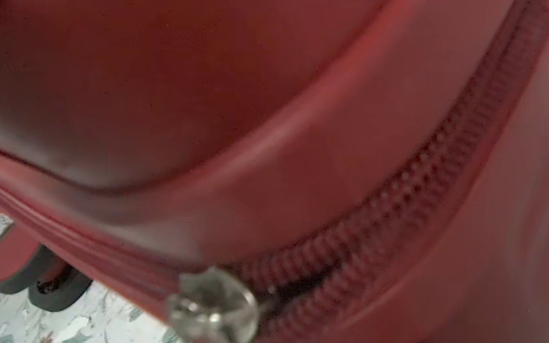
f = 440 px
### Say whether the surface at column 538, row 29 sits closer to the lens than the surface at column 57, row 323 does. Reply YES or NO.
YES

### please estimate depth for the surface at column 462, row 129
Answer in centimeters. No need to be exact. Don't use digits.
six centimetres

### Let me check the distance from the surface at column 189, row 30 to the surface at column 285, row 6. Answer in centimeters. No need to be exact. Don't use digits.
one centimetre

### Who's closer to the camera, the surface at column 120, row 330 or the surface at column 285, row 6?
the surface at column 285, row 6

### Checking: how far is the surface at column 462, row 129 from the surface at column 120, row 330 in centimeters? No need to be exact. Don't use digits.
thirty centimetres

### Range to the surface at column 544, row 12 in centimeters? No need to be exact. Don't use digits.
seven centimetres

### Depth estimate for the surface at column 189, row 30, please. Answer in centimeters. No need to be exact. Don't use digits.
five centimetres

